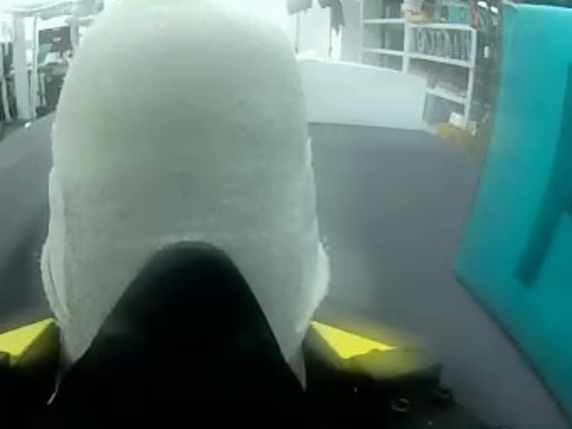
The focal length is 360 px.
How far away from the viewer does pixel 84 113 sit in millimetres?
60

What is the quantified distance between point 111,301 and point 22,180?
0.848 ft

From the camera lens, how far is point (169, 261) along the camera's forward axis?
6.7 cm

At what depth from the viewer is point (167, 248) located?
0.068m

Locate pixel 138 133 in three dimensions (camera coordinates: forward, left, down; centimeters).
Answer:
(6.3, 2.8, -1.6)

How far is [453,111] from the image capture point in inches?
133.04

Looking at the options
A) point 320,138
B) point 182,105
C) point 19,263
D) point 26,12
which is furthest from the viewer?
point 26,12

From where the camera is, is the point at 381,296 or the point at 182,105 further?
the point at 381,296

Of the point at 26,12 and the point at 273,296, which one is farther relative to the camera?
the point at 26,12

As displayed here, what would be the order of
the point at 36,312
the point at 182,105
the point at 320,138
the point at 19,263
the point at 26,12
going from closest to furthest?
the point at 182,105 → the point at 36,312 → the point at 19,263 → the point at 320,138 → the point at 26,12

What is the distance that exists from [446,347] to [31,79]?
2431 millimetres

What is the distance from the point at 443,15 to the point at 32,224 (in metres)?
4.620

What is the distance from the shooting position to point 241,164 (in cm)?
7.2

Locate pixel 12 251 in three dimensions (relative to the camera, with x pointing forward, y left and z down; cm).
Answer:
(15.7, 15.2, 2.3)

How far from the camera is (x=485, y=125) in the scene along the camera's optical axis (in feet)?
10.038

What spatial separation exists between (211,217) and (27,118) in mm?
2360

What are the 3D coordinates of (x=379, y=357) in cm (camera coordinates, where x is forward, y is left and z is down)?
(8.6, -2.6, 3.7)

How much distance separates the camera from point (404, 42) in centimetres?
392.0

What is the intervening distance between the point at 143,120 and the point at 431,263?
199mm

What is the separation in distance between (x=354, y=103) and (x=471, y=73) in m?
3.218

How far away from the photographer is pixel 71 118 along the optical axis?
0.199ft

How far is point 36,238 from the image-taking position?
0.173 meters

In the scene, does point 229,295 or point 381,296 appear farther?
point 381,296
